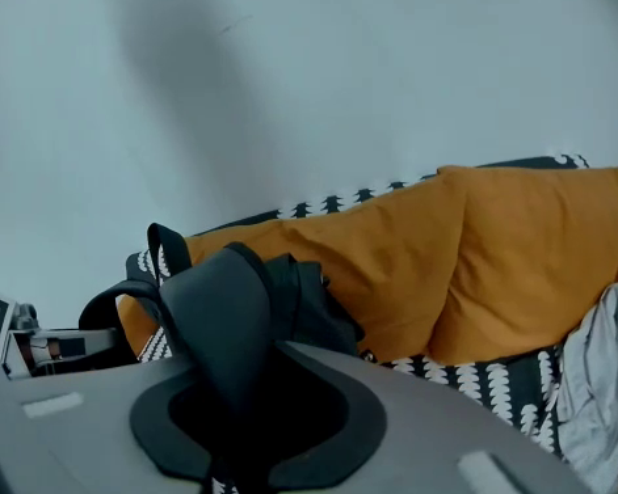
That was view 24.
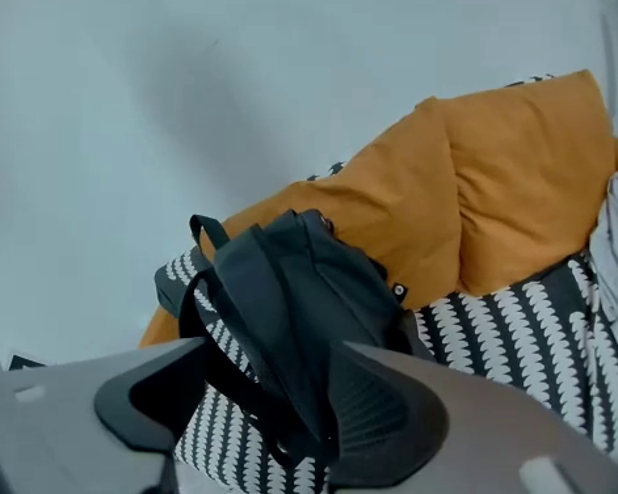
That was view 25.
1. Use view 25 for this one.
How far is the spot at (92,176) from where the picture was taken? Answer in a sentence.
Seen from the camera, the spot at (92,176) lies at a depth of 15.9 in.
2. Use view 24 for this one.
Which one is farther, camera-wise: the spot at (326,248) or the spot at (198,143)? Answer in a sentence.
Of the spot at (326,248) and the spot at (198,143), the one farther from the camera is the spot at (198,143).
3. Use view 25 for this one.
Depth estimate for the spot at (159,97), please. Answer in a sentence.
The range from the camera to the spot at (159,97) is 12.4 in.
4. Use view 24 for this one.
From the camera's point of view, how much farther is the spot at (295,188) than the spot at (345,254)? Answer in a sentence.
Along the viewing axis, the spot at (295,188) lies beyond the spot at (345,254) by 6.6 in.
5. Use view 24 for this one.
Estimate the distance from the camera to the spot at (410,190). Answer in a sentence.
Along the camera's viewing axis, the spot at (410,190) is 9.4 in out.
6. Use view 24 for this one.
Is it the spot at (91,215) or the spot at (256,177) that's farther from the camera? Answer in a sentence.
Between the spot at (91,215) and the spot at (256,177), the object deeper in the scene is the spot at (91,215).
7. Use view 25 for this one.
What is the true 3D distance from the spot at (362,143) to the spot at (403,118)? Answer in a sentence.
The direct distance between the spot at (362,143) and the spot at (403,118) works out to 6.9 in.
